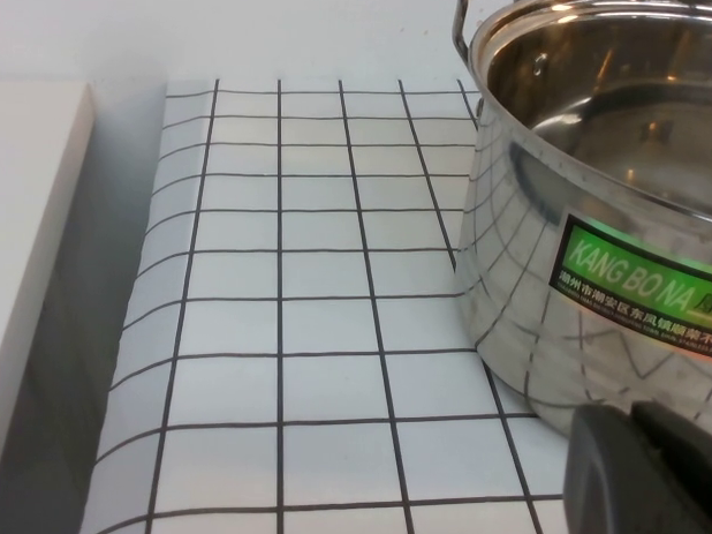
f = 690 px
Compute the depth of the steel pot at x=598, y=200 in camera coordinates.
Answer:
0.234 m
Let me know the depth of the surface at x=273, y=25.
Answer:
0.553 m
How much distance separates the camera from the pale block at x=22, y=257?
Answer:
0.400 m
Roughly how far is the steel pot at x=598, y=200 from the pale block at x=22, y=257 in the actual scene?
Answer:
0.319 m
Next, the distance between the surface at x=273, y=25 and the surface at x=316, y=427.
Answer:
0.362 m
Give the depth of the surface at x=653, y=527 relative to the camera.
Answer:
0.074 m
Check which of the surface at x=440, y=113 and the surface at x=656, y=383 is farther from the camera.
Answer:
the surface at x=440, y=113
